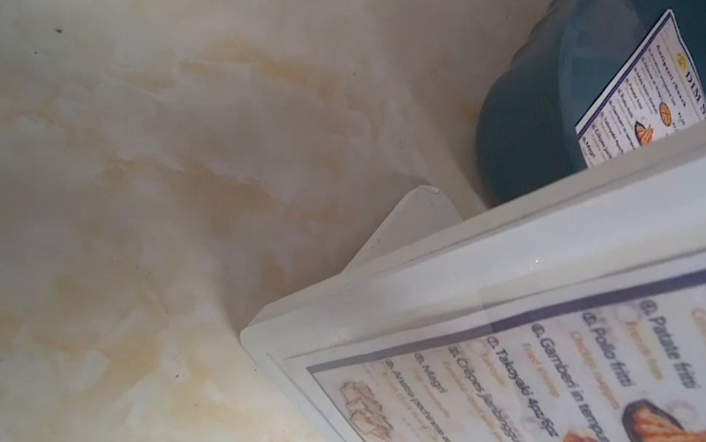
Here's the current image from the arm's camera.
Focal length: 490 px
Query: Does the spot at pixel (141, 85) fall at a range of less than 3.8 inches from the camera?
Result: No
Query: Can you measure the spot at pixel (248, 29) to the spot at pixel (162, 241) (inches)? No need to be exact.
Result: 3 inches
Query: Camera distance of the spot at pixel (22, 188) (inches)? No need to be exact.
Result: 6 inches
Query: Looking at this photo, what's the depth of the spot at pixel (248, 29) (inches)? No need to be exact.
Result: 8 inches
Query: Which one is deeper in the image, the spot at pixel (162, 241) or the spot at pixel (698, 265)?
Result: The spot at pixel (162, 241)
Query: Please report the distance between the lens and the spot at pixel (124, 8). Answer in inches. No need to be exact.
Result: 7 inches
